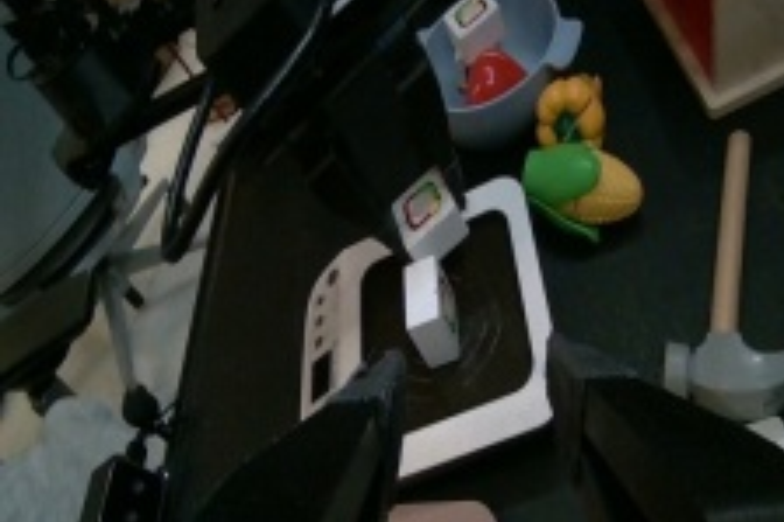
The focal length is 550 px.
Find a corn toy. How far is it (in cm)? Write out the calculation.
Pixel: (579, 187)
Edge pixels: (521, 181), (600, 151)
Apparent size = √((600 - 521)² + (181 - 151)²) = 85 px
Real size ≈ 5.4 cm
Distance = focal length · real size / apparent size = 550 · 5.4 / 85 = 34.9 cm
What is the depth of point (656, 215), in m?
0.372
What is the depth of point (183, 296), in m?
1.805
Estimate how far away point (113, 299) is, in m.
1.704
